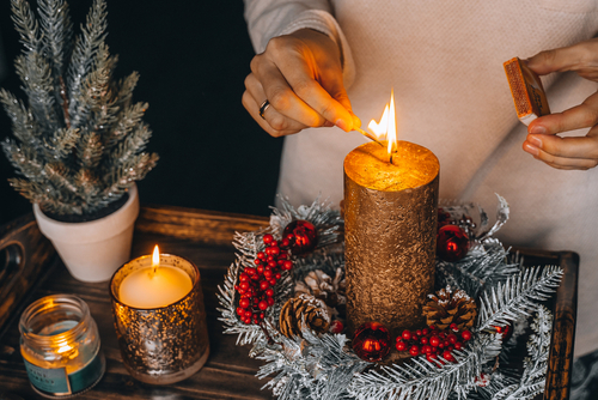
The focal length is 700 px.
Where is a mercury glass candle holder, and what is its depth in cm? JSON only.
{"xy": [162, 328], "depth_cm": 56.1}
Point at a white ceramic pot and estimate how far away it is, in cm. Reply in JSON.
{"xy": [93, 241], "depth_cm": 66.4}
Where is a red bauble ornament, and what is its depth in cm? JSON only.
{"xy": [371, 341], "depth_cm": 51.6}
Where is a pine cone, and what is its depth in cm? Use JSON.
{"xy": [450, 309], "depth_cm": 54.4}
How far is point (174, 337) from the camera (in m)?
0.570
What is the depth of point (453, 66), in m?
0.737
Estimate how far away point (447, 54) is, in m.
0.731
